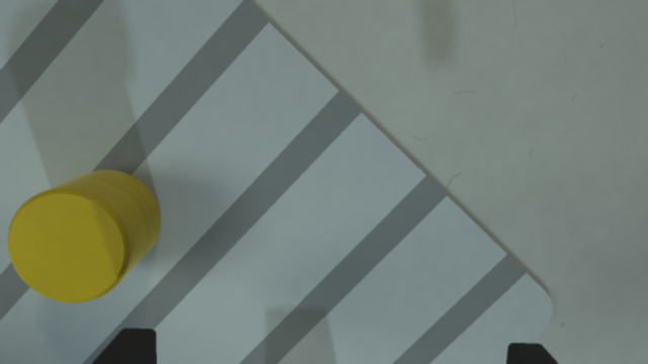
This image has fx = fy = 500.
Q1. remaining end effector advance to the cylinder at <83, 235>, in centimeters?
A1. Approx. 1.1 cm.

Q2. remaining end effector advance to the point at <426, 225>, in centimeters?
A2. Approx. 4.8 cm.

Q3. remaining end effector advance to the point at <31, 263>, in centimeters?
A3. Approx. 1.1 cm.

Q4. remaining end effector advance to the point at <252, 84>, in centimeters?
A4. Approx. 4.4 cm.

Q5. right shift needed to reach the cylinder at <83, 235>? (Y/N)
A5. N.

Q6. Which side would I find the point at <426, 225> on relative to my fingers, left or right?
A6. Confirmed: right.

